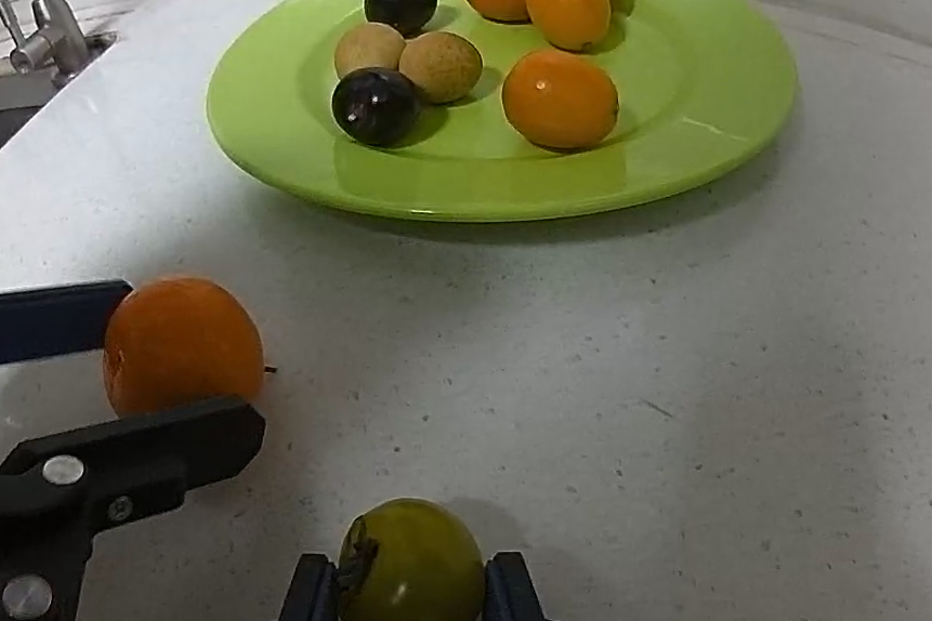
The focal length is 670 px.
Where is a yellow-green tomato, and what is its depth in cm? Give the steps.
Location: (408, 559)
Endpoints: (338, 575), (483, 575)
Size in the image = 483 − 338 = 145 px
Physical size ≈ 2.5 cm
Depth = focal length × physical size / size in the image = 670 × 2.5 / 145 = 11.6 cm
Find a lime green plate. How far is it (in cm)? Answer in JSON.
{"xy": [703, 71], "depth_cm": 20.2}
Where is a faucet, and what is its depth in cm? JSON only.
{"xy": [53, 42], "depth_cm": 33.0}
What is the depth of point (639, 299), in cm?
16.5
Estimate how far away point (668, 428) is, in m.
0.143
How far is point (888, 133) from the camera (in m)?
0.191
